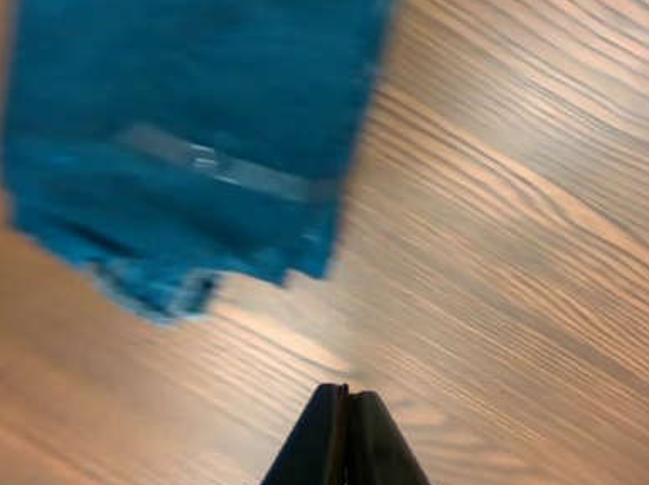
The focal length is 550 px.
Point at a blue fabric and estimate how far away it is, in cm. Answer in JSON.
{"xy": [201, 21], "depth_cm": 25.6}
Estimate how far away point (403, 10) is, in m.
0.29
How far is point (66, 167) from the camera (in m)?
0.28
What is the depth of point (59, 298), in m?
0.38
